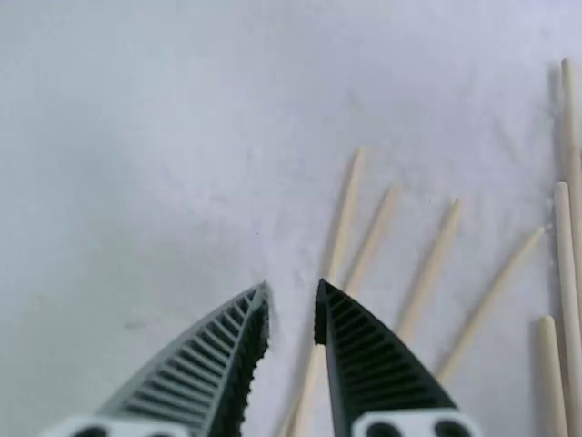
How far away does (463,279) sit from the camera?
0.174 meters

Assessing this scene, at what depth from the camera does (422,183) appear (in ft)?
0.591

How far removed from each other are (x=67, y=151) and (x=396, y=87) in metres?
0.160

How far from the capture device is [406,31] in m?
0.188

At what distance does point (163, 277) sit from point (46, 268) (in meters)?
0.058

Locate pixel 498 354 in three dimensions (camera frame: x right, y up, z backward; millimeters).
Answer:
(87, -57, -167)

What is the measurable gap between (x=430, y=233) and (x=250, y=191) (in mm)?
81

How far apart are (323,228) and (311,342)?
0.164ft

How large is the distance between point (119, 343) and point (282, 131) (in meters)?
0.123

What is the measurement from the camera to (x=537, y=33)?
0.592ft

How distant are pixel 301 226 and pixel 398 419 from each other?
0.112m

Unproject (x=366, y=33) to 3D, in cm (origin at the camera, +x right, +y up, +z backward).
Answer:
(3.9, 8.3, -19.1)

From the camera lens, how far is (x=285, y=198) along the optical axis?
7.38 inches

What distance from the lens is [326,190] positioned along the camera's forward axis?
0.608 feet

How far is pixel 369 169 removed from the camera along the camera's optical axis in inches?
7.24

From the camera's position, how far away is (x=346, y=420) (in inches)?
3.16

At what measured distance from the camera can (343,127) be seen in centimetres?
18.7

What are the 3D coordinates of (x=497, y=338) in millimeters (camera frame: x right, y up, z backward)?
(88, -50, -168)
